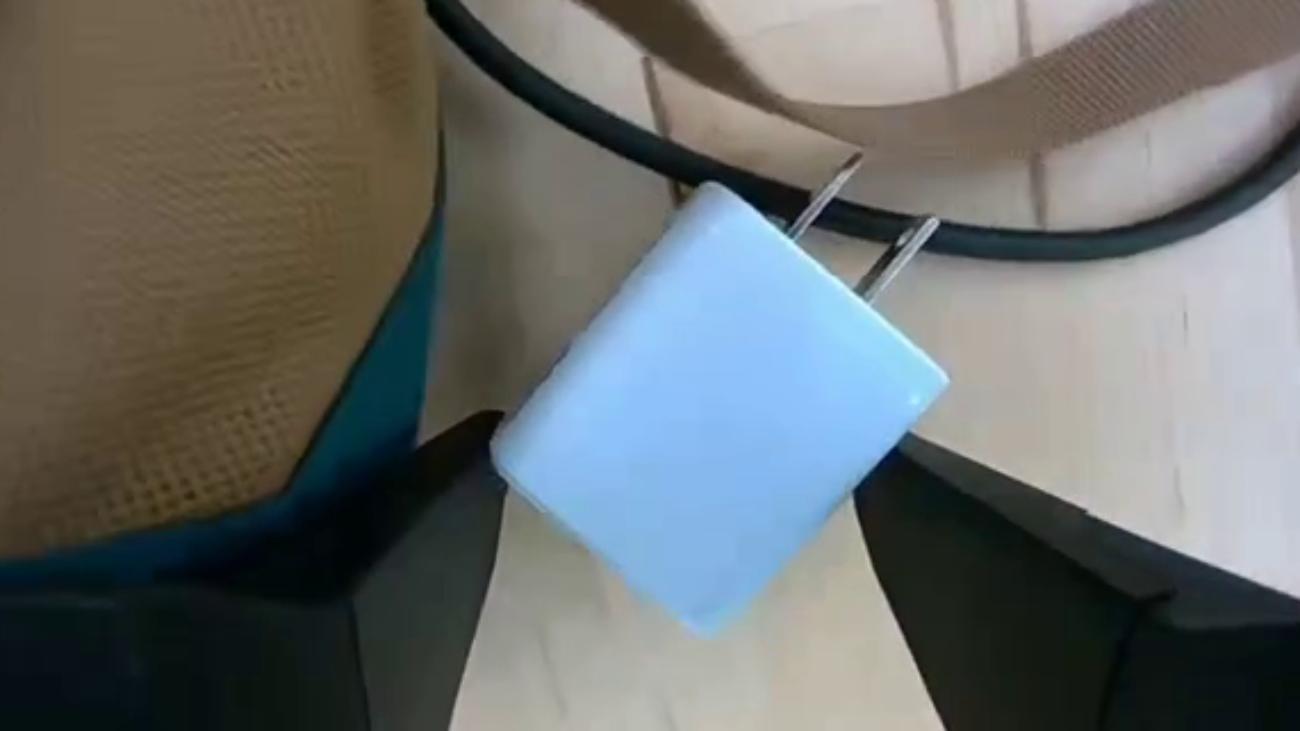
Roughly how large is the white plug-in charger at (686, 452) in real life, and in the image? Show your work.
True size ≈ 4.1 cm
Edge pixels: (601, 556), (831, 277)
Apparent size = sqrt((831 - 601)^2 + (556 - 277)^2) = 362 px
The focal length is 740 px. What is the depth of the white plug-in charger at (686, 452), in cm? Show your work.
Distance from the camera = focal length * true size / apparent size = 740 * 4.1 / 362 = 8.4 cm
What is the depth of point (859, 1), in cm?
11.8
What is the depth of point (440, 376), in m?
0.125
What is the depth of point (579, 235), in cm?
12.2
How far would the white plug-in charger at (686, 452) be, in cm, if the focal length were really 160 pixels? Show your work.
Distance from the camera = focal length * true size / apparent size = 160 * 4.1 / 362 = 1.8 cm
